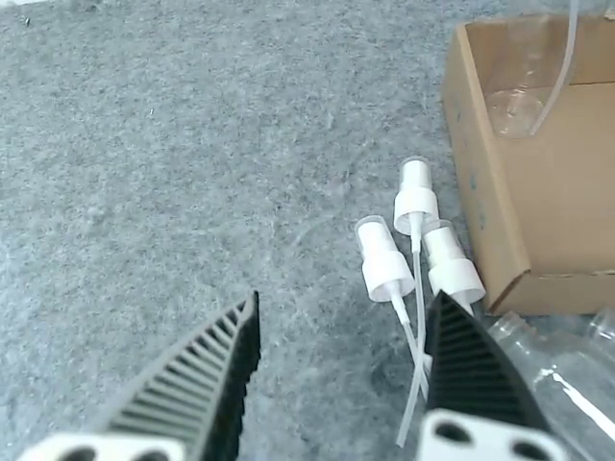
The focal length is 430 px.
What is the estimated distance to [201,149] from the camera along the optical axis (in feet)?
0.94

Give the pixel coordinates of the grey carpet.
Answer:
[144,144]

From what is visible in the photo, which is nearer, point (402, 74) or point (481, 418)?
point (481, 418)

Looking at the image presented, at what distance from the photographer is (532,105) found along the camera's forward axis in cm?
27.6

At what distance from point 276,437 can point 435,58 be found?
268 millimetres

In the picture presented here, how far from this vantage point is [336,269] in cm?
23.5

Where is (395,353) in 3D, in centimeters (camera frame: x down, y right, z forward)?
(5.8, 4.3, 21.2)

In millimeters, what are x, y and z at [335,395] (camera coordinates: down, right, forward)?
(76, 13, 205)

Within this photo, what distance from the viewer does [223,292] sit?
9.26 inches

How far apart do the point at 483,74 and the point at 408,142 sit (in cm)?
6.5

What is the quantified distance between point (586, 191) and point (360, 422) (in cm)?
17.9

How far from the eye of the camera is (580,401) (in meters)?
0.18

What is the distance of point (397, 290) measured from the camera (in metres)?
0.21

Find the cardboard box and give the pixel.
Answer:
[485, 183]

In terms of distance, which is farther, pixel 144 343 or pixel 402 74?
pixel 402 74

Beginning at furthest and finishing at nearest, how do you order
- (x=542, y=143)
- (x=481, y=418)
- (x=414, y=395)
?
(x=542, y=143)
(x=414, y=395)
(x=481, y=418)

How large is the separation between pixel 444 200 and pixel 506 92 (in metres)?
0.09

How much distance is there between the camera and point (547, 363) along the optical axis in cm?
19.1

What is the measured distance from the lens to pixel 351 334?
21.8cm
